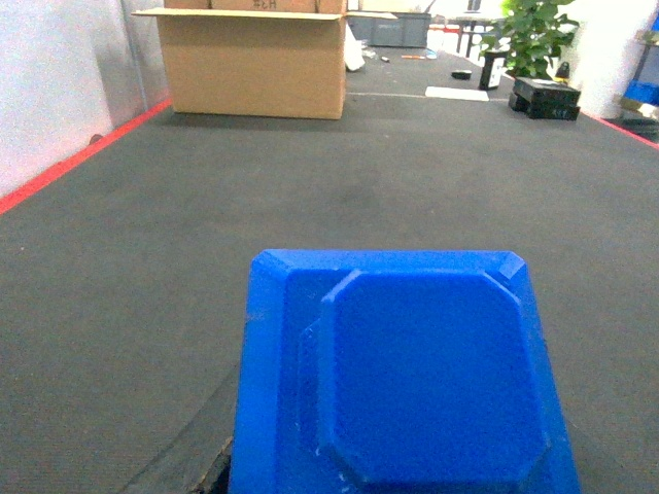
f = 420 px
[request] Kindly provide the distance between the spot at [278, 323] and the spot at [132, 185]. Measure in millimeters. Number only.
[reply] 760
[request] Kindly provide the distance between the spot at [565, 176] and the spot at [107, 112]. Measure in millimeters. Number only.
[reply] 1024
[request] Kindly provide the distance between the spot at [64, 29] and the spot at [217, 255]. Measure in millimeters. Number only.
[reply] 656
[request] Tell me the distance from the viewpoint to the spot at [565, 176]. Measure in millimeters. Number only.
[reply] 826
[request] How far is the spot at [64, 29] from me, looking through this camera, in millimeters? Number only.
[reply] 819
[request] depth from camera for the spot at [132, 185]
Measure in millimeters. Number only.
[reply] 724
